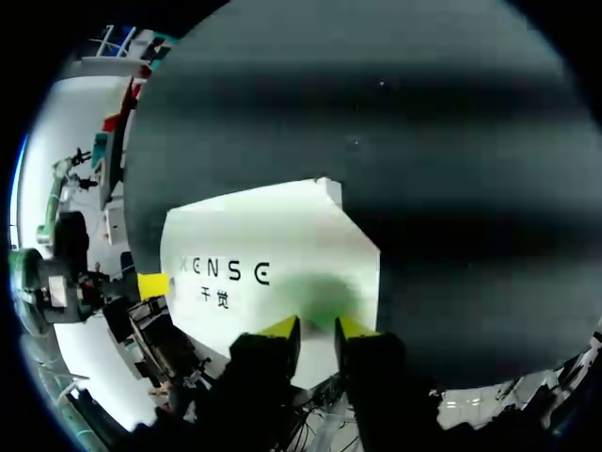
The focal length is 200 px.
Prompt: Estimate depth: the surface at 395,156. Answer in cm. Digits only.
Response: 12.5

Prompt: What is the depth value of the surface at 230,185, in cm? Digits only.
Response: 19.0

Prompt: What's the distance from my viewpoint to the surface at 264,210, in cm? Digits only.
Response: 12.4

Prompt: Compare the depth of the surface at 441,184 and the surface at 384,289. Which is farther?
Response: surface at 384,289

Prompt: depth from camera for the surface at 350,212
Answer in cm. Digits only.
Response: 14.7

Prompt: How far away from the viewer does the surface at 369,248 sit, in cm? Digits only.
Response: 10.7

